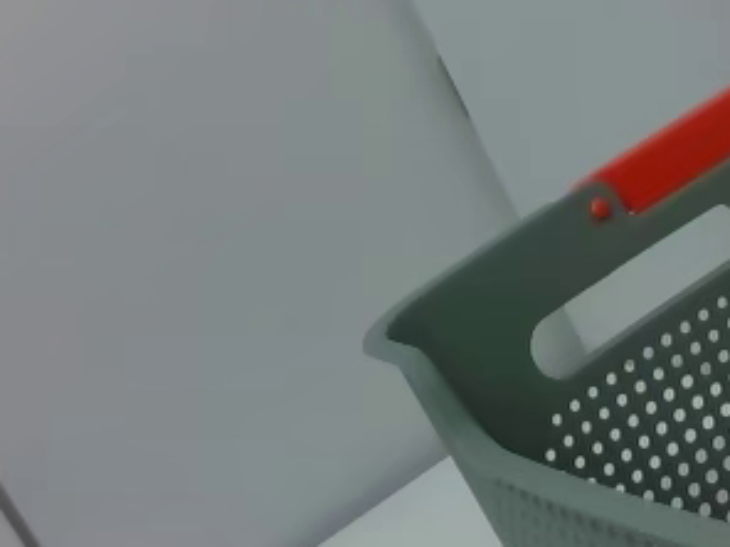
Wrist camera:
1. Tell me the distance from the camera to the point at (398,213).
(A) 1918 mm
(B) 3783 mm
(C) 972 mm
(C)
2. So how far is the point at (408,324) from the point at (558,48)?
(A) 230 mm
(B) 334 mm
(B)
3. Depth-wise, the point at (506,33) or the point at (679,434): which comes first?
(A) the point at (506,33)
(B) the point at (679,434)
(B)
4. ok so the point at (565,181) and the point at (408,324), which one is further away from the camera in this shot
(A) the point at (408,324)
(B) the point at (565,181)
(B)
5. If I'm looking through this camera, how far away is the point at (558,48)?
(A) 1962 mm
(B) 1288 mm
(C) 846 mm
(C)
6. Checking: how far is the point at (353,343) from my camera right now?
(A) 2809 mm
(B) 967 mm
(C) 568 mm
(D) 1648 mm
(B)
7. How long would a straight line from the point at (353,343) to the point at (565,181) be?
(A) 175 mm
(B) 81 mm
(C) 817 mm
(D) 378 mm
(A)
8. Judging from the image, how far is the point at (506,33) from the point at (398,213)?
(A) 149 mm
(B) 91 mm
(A)
